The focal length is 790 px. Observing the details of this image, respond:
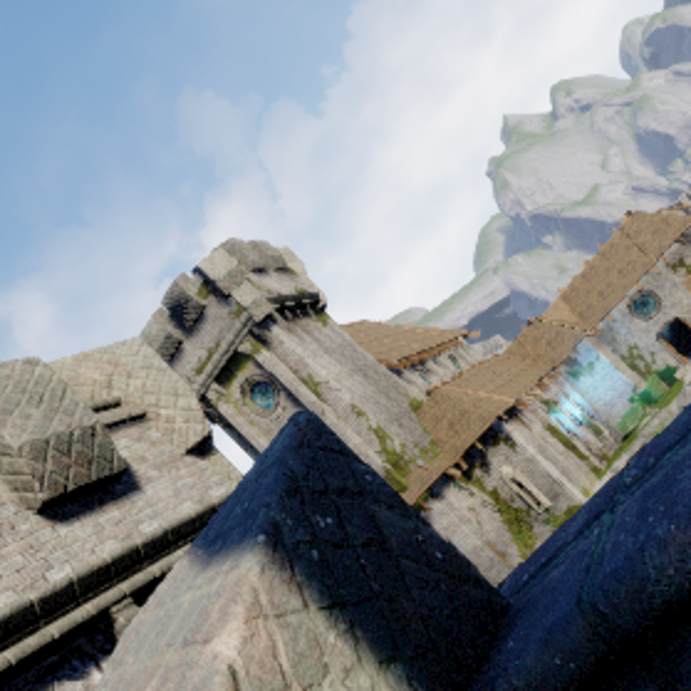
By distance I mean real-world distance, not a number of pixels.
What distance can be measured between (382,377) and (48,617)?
3264cm

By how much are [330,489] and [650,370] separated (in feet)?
169

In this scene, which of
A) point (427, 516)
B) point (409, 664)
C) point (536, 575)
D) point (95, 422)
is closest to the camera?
point (409, 664)

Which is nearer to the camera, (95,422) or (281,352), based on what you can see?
(95,422)

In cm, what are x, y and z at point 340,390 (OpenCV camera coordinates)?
(-15, 225, 3603)

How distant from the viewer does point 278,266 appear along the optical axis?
134ft

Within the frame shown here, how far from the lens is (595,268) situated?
5185 centimetres

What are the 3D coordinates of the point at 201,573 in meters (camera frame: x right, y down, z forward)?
(-0.44, 0.72, 2.42)

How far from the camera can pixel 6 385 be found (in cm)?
938

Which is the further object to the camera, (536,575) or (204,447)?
(204,447)

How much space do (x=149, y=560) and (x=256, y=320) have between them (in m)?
27.5

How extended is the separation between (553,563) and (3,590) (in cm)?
676

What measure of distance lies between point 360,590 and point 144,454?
905 cm

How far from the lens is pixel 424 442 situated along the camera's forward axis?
121 feet

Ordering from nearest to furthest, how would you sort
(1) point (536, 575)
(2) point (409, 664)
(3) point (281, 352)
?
(2) point (409, 664) < (1) point (536, 575) < (3) point (281, 352)

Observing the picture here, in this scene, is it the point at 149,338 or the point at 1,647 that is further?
the point at 149,338

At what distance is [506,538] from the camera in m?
34.2

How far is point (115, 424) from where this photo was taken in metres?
10.8

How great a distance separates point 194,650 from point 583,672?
3.07 feet

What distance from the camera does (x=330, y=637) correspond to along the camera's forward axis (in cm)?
185

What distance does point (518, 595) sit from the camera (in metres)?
2.57

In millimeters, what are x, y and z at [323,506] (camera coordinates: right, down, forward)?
(-63, 486, 2300)
